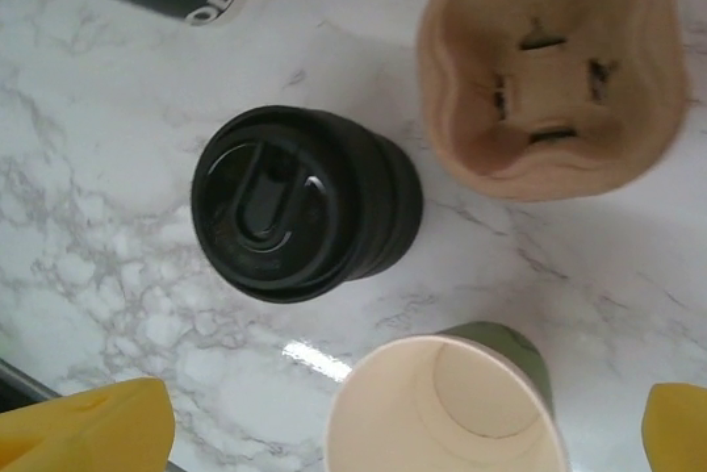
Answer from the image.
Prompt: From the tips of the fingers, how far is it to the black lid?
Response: It's 14.2 cm.

